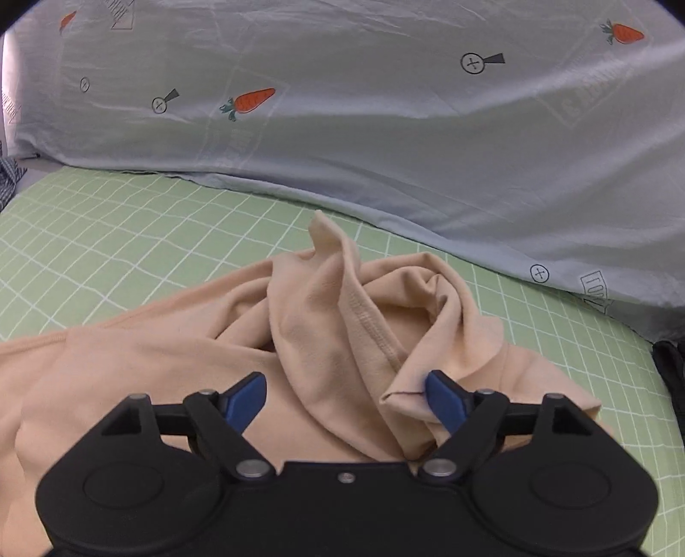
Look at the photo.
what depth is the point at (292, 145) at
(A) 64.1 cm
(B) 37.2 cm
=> B
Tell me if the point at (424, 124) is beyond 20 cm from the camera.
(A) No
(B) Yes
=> B
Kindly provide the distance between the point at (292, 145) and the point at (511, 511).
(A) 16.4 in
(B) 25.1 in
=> A
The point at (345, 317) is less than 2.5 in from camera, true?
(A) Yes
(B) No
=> B
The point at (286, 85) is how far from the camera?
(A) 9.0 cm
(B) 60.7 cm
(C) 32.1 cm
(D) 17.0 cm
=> C
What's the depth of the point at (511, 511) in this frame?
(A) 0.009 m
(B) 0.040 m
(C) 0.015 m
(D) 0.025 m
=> B
